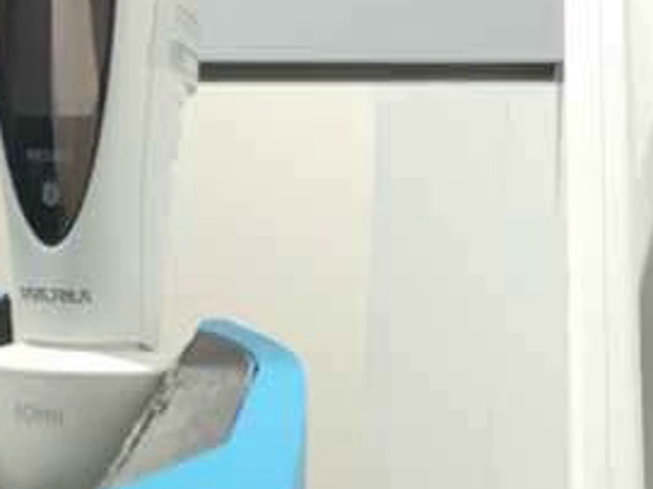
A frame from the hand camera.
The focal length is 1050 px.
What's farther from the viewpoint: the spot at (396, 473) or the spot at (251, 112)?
The spot at (251, 112).
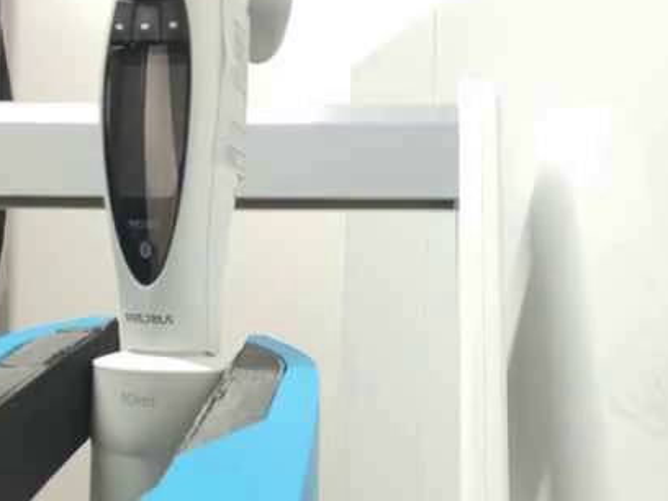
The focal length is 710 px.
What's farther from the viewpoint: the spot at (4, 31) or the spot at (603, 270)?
The spot at (4, 31).
